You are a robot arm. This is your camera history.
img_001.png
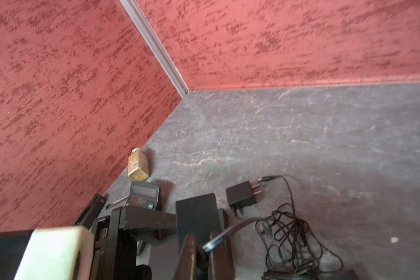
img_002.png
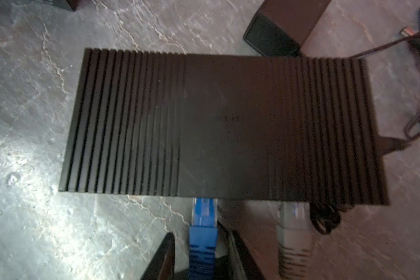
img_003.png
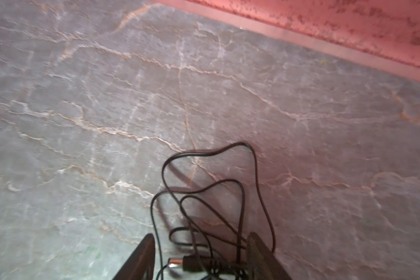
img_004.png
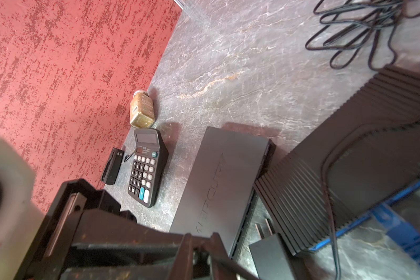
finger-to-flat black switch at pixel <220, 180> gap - 129 mm
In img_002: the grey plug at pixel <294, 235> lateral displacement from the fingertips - right: 45 mm
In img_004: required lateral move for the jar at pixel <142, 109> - left
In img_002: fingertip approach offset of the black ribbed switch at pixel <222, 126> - 20 mm
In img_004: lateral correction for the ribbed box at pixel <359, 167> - right
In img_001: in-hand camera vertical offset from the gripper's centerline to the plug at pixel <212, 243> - up: 11 mm
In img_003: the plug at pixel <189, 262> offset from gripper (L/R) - left: 5 mm
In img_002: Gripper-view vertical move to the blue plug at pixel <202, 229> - up
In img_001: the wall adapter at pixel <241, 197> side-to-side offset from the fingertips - right: 82 mm
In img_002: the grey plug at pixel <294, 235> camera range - 82 mm
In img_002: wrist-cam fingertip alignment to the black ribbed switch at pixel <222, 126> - right: 13 mm; up: 54 mm
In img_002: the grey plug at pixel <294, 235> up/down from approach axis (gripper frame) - up: 14 mm
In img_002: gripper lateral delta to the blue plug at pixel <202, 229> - right: 3 mm
